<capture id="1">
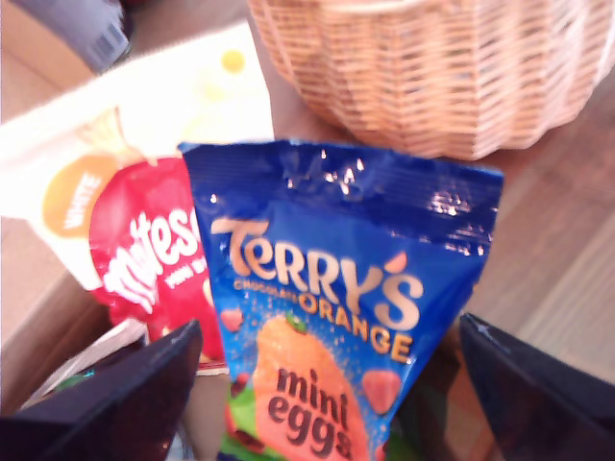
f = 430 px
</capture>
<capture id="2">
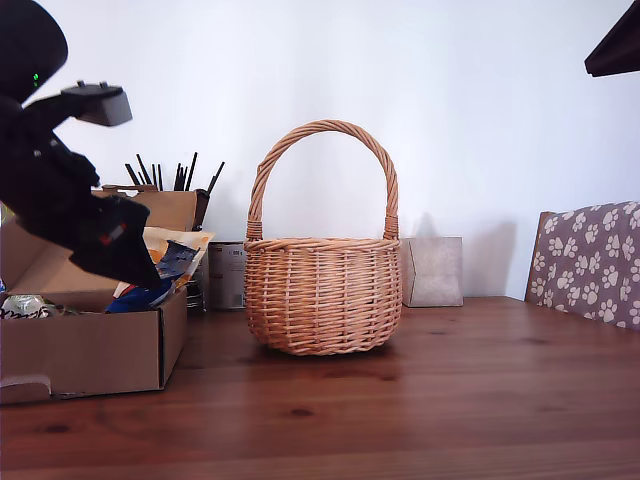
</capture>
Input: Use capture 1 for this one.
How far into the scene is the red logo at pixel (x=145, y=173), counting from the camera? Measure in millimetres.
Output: 193 mm
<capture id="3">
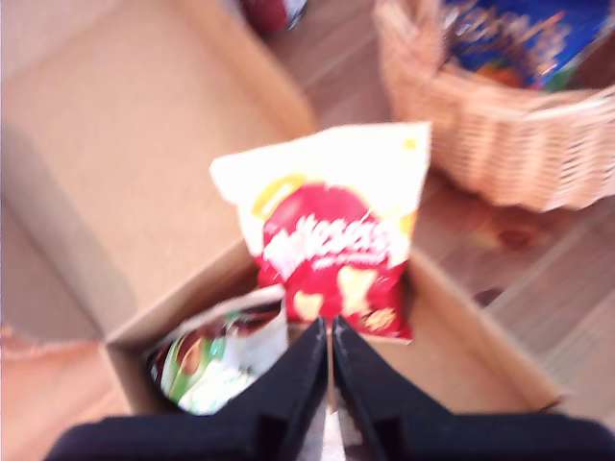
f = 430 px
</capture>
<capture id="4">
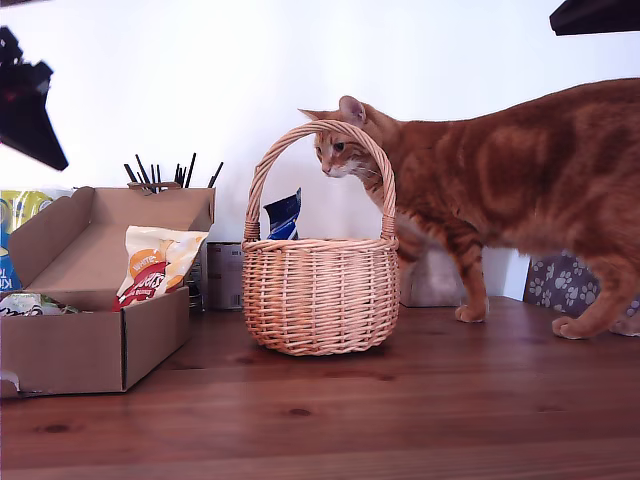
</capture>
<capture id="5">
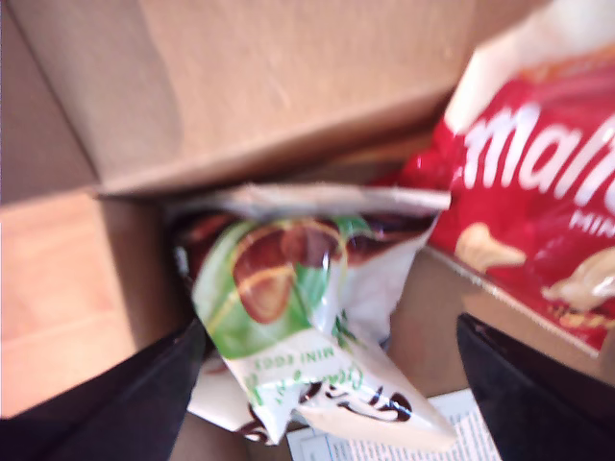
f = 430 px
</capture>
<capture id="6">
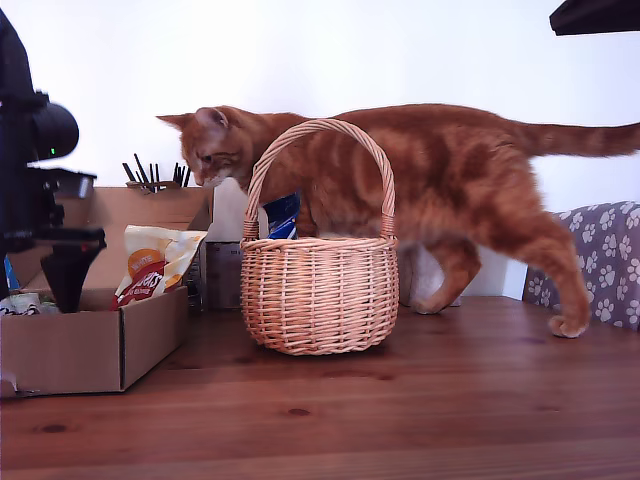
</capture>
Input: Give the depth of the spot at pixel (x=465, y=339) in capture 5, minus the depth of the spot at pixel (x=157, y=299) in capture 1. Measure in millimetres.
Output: -99 mm
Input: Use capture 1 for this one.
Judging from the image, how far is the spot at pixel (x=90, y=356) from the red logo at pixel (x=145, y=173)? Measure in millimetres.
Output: 112 mm
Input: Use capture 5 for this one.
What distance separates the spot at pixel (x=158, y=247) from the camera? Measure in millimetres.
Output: 163 mm
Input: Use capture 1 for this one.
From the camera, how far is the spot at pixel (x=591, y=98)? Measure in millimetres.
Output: 256 mm
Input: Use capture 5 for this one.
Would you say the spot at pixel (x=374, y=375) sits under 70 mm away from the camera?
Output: no
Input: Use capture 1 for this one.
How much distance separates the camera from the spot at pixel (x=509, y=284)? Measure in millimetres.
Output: 224 mm
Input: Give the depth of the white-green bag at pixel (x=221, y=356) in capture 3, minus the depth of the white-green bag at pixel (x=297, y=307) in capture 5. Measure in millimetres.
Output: 153 mm
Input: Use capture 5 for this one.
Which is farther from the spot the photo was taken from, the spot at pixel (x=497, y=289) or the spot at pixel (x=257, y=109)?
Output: the spot at pixel (x=497, y=289)
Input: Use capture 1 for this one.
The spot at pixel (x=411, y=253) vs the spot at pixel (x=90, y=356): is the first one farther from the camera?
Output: no
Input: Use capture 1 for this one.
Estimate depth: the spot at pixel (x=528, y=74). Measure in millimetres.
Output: 189 mm
